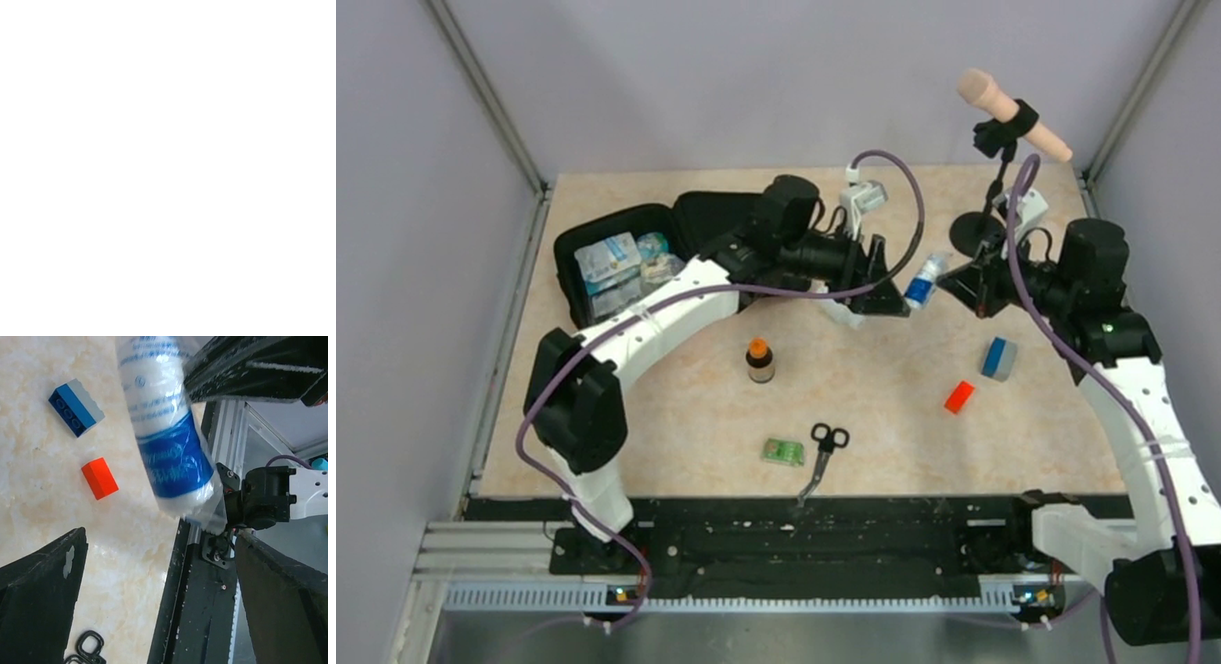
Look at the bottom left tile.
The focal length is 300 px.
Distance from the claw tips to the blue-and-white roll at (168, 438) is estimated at 0.050 m.
